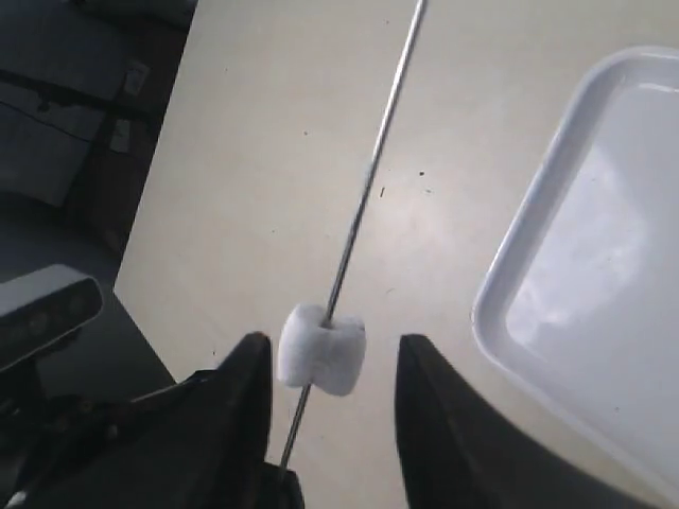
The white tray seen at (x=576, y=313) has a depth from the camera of 28.7 centimeters.
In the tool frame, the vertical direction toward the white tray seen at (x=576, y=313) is down.
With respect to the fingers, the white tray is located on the right.
